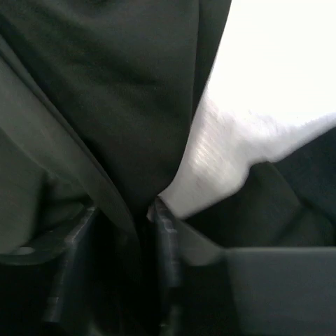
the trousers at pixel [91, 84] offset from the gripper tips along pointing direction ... 3.2cm
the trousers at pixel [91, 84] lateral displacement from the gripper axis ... 1.7cm to the left
